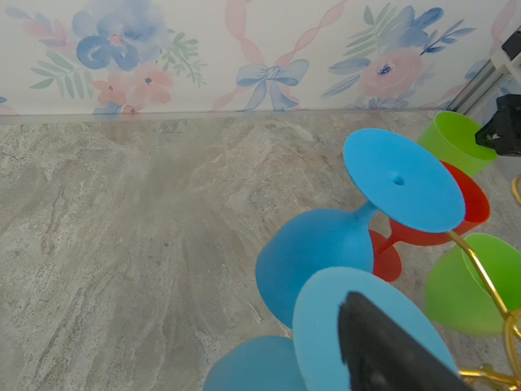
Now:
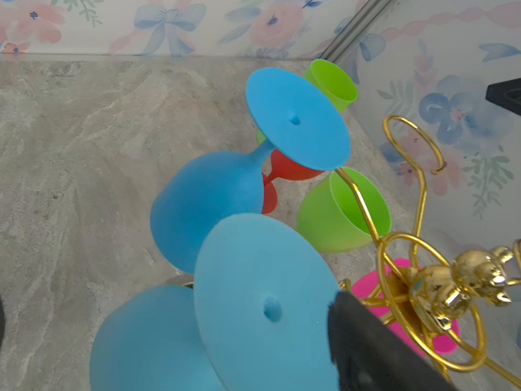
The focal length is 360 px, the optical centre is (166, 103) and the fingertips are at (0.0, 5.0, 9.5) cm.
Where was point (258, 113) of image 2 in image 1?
[355, 172]
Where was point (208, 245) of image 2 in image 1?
[302, 295]
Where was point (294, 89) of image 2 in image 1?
[397, 149]
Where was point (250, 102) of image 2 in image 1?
[347, 162]
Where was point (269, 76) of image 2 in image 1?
[368, 136]
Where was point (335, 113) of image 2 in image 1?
[446, 175]
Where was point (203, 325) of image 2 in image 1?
[304, 372]
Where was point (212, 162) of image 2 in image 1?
[315, 219]
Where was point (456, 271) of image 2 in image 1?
out of view
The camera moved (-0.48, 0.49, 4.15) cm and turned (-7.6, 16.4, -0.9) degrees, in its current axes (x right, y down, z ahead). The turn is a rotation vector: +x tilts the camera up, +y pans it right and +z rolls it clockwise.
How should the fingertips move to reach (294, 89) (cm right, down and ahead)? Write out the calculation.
In image 1: (397, 149)
Lens distortion: small
Corrected for the turn = (397, 149) rotated by (7.6, -16.4, 0.9) degrees = (270, 100)
Disparity in x = 270 - 294 = -24 px
Pixels from centre = 270 - 166 = 104 px
Depth = (focal length * move right - pixels from centre * move ahead) / disparity = (360 * (-0.48) - 104 * 4.15) / (-24) = (-172.8 - 431.6) / (-24) = -604.4 / (-24) = 25.2 cm
Right of the camera = (x - centre x) * depth / focal length = (294 - 166) * 25.2 / 360 = 9.0 cm
Down from the camera = (y - centre y) * depth / focal length = (89 - 103) * 25.2 / 360 = -1.0 cm
From the fingertips = (right, down, depth) - fingertips = (9.0, -1.0, 25.2) - (0.0, 5.0, 9.5) = (9.0, -6.0, 15.7) cm
Between the fingers? no
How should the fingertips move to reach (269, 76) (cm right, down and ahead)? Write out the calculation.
In image 1: (368, 136)
Lens distortion: small
Corrected for the turn = (368, 136) rotated by (7.6, -16.4, 0.9) degrees = (248, 89)
Disparity in x = 248 - 269 = -21 px
Pixels from centre = 248 - 166 = 82 px
Depth = (focal length * move right - pixels from centre * move ahead) / disparity = (360 * (-0.48) - 82 * 4.15) / (-21) = (-172.8 - 340.3) / (-21) = -513.1 / (-21) = 24.4 cm
Right of the camera = (x - centre x) * depth / focal length = (269 - 166) * 24.4 / 360 = 7.0 cm
Down from the camera = (y - centre y) * depth / focal length = (76 - 103) * 24.4 / 360 = -1.8 cm
From the fingertips = (right, down, depth) - fingertips = (7.0, -1.8, 24.4) - (0.0, 5.0, 9.5) = (7.0, -6.8, 14.9) cm
Between the fingers? no
